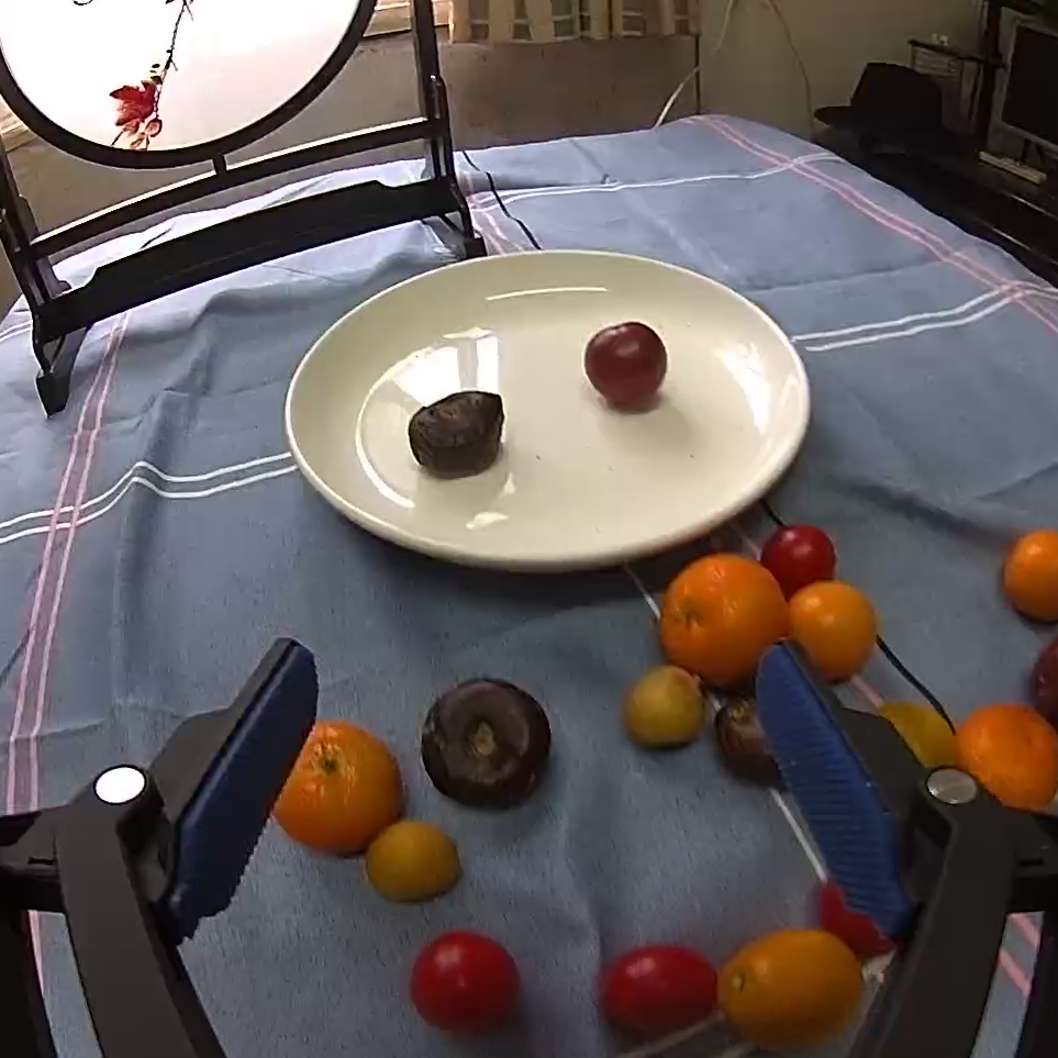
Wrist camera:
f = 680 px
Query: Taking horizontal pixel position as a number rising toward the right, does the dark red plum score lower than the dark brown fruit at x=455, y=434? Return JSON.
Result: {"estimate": "no"}
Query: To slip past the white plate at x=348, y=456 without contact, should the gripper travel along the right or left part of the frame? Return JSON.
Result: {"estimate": "right"}
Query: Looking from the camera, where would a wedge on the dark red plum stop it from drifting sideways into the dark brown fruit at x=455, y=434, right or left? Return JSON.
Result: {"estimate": "left"}
